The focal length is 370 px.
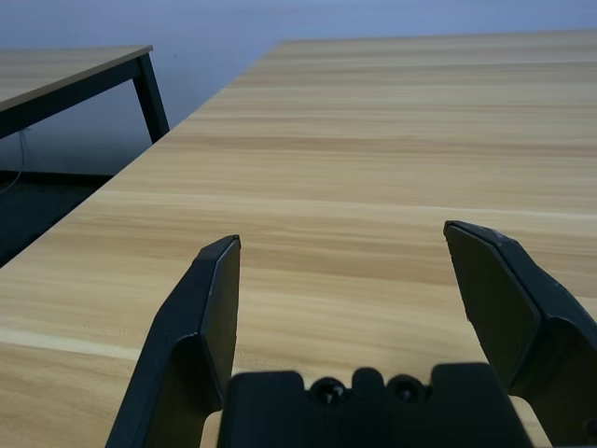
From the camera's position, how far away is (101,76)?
79.4 centimetres

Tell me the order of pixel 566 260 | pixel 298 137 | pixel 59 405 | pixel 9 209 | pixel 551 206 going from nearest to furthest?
pixel 59 405, pixel 566 260, pixel 551 206, pixel 298 137, pixel 9 209

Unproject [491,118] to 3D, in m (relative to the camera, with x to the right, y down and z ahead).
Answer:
(0.209, -0.117, 0.398)

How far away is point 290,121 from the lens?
42.8cm

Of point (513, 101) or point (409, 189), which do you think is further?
point (513, 101)

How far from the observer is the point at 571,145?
334mm

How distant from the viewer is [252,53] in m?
1.017

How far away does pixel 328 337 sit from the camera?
18.4cm

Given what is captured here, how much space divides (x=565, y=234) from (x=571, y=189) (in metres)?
0.064

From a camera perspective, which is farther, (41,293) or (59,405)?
(41,293)

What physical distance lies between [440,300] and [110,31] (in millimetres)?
1286

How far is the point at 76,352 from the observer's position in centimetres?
18.7

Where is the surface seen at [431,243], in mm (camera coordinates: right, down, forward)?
(86, 11, 238)

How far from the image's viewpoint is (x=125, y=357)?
182 mm

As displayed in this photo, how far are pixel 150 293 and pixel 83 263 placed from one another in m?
0.064

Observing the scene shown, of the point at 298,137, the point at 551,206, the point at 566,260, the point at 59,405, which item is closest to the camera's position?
the point at 59,405

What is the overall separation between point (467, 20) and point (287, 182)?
0.744 meters

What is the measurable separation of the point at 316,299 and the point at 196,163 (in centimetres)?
21.2

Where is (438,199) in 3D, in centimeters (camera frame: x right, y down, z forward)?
(10.6, -2.0, 27.8)

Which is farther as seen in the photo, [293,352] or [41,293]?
[41,293]

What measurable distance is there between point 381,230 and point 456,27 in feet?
2.549

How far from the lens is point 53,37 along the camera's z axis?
1.179 m

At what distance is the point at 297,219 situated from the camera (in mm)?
269
